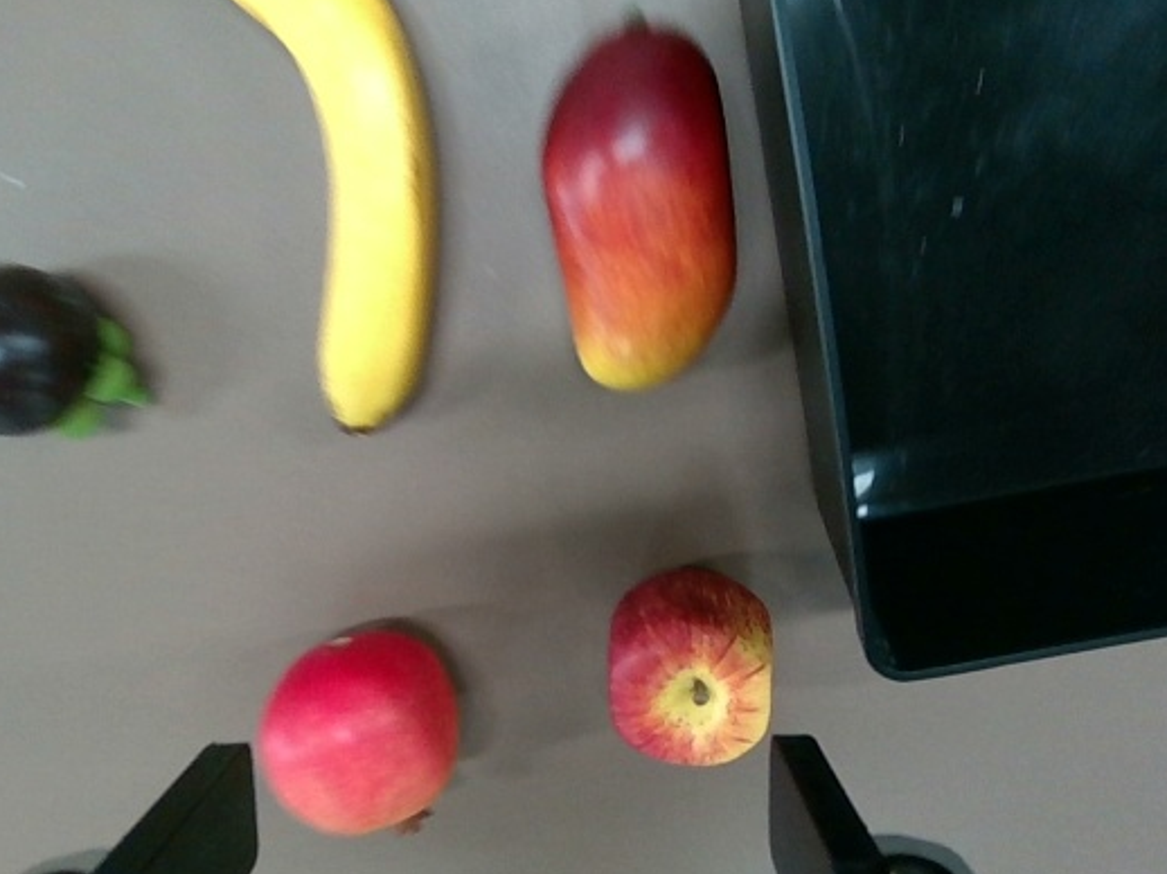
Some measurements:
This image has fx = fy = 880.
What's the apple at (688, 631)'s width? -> 0.059m
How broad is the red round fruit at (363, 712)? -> 0.077m
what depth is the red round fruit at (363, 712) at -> 0.328m
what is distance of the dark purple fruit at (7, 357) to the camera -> 0.302m
